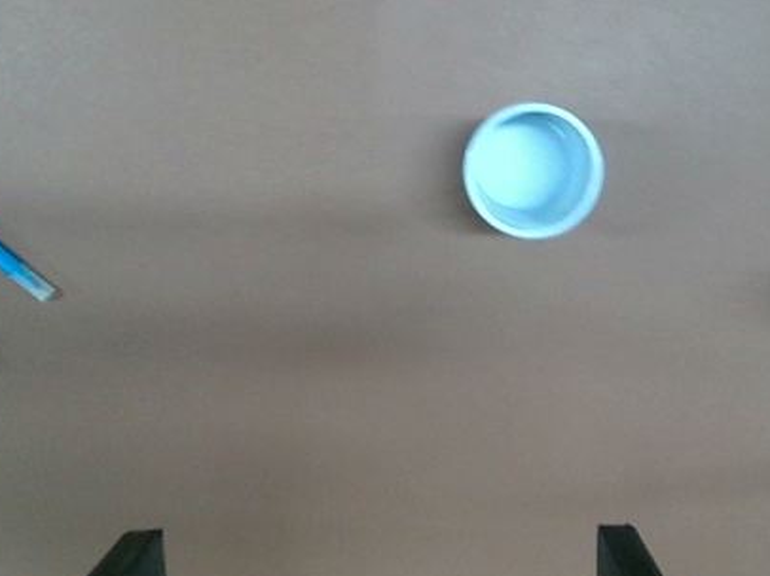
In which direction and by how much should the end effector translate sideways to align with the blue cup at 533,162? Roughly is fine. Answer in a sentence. The lateral move that lines the hand up with the blue cup at 533,162 is 9 cm right.
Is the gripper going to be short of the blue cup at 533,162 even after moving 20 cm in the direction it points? yes
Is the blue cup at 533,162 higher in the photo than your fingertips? Yes.
